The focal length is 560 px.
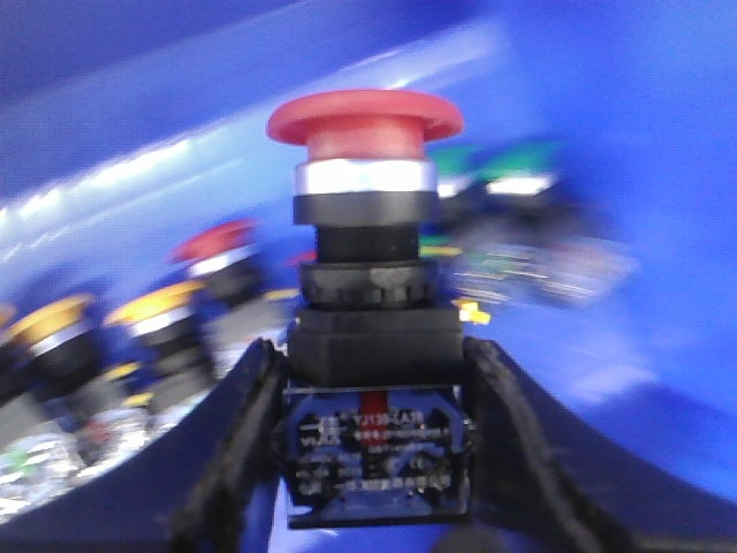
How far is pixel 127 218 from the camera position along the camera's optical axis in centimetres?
27.9

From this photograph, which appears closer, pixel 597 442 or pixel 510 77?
pixel 597 442

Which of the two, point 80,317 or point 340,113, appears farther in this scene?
point 80,317

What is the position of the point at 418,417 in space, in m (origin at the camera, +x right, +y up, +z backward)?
(0.009, -0.031, -0.106)

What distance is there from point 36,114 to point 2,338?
11.5 cm

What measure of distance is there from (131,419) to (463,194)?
0.178 m

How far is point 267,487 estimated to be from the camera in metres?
0.106

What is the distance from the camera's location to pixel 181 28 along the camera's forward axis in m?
0.278

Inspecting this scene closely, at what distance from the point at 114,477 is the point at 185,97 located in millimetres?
250

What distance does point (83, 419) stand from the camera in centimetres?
23.6

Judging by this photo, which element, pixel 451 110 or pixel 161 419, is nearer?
pixel 451 110

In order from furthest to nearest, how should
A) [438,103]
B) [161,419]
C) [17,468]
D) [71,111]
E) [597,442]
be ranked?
1. [71,111]
2. [161,419]
3. [17,468]
4. [438,103]
5. [597,442]

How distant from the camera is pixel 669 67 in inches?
7.76

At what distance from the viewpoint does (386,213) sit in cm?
10.5

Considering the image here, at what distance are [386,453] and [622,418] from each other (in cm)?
22.4

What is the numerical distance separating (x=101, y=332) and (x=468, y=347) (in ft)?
0.700

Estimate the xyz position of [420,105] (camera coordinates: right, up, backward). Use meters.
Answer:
(0.009, 0.026, -0.103)

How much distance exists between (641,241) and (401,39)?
16.0 centimetres

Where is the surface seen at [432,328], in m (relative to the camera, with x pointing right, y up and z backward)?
(0.012, -0.015, -0.106)

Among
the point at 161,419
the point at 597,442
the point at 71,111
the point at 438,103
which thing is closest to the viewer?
the point at 597,442

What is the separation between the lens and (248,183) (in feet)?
0.942

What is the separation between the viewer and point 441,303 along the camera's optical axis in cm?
11.0

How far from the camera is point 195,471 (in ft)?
0.235
